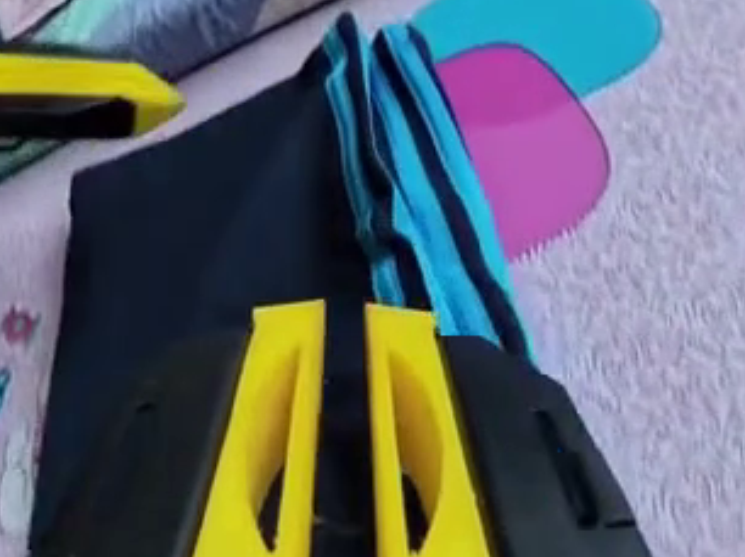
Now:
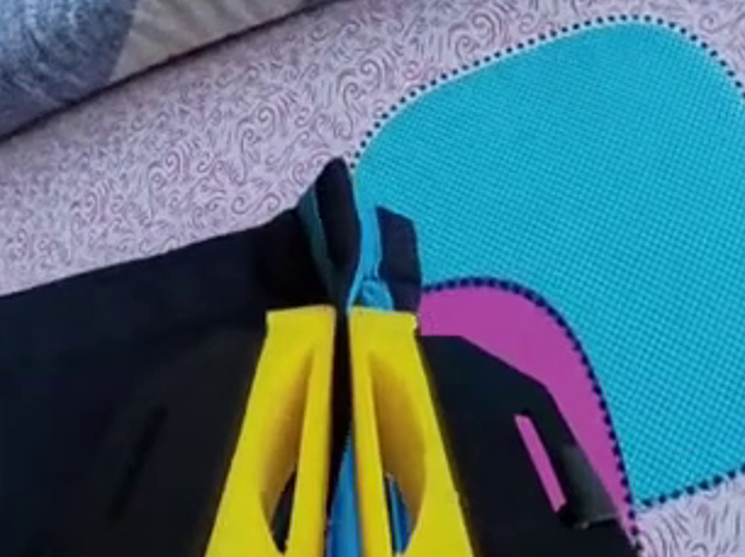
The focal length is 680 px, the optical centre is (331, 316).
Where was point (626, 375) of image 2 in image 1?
[560, 54]
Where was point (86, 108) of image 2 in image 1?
[233, 52]
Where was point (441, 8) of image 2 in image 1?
out of view
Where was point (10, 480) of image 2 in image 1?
[186, 215]
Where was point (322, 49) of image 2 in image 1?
out of view
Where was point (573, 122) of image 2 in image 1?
out of view
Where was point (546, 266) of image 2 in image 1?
[510, 31]
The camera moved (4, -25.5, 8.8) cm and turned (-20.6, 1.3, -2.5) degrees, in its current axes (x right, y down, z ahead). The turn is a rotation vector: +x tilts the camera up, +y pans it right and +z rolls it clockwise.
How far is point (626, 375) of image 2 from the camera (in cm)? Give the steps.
In image 1: (560, 54)
Lens distortion: too large to triangulate
Estimated depth ≈ 17.6 cm
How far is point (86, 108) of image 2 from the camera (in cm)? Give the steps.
In image 1: (233, 52)
Lens distortion: too large to triangulate
Estimated depth ≈ 28.3 cm
